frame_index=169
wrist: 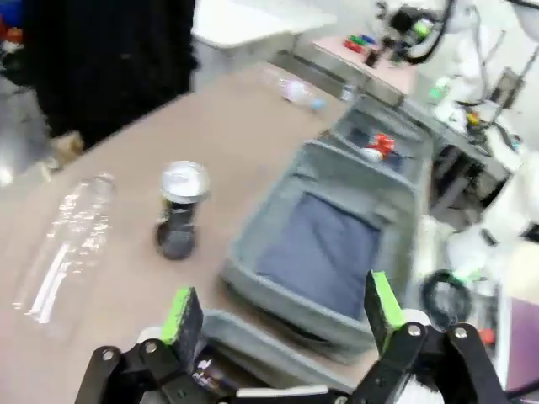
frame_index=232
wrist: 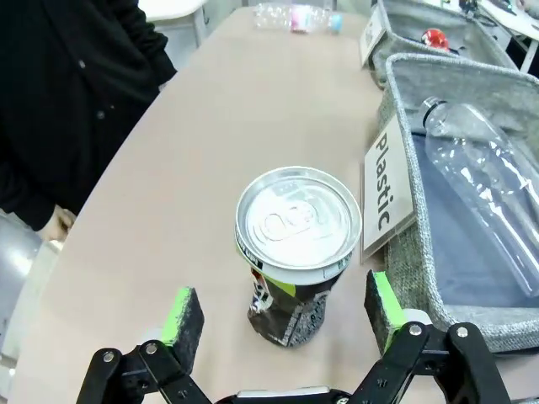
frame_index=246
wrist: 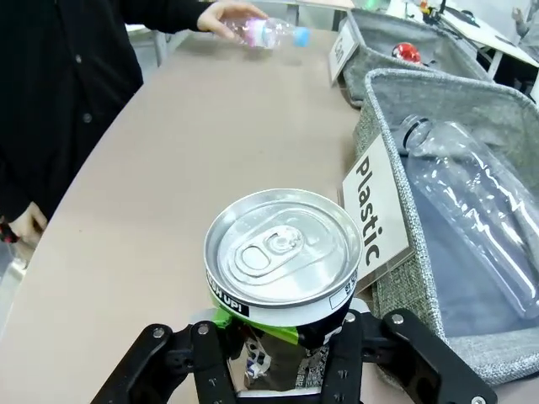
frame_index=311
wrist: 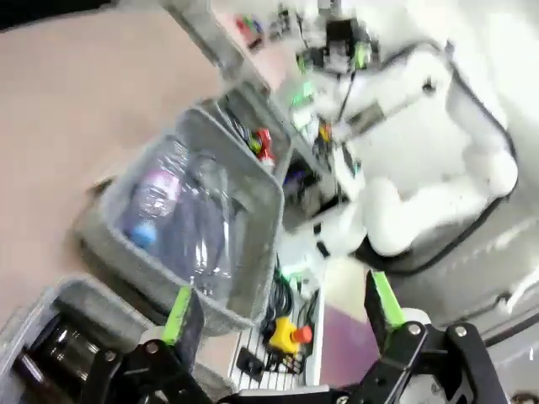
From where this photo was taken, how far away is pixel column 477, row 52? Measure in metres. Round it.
2.43 m

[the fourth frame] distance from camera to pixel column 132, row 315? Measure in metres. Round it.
0.24 m

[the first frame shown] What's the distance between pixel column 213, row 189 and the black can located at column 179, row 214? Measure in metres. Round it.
0.17 m

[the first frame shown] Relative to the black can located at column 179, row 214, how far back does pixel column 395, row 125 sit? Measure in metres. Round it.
0.42 m

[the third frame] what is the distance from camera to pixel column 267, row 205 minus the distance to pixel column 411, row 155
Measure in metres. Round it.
-0.20 m

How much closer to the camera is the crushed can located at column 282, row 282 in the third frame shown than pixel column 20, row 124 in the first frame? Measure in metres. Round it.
1.29 m

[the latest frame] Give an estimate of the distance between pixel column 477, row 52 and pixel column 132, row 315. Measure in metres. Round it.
3.65 m

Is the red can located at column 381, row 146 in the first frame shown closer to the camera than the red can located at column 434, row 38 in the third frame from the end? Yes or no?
no

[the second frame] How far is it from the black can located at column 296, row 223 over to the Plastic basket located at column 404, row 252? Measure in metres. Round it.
0.11 m

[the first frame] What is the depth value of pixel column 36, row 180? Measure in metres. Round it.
1.26 m

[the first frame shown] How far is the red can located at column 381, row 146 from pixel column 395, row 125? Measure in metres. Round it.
0.13 m

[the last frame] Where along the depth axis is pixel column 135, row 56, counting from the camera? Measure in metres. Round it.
0.53 m

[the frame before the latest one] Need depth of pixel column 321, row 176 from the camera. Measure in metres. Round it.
0.31 m

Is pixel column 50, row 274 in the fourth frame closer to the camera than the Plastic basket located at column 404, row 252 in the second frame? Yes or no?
no

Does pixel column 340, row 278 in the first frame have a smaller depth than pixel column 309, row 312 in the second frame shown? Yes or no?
no

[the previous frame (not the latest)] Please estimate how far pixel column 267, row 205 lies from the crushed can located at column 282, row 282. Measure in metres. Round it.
0.04 m

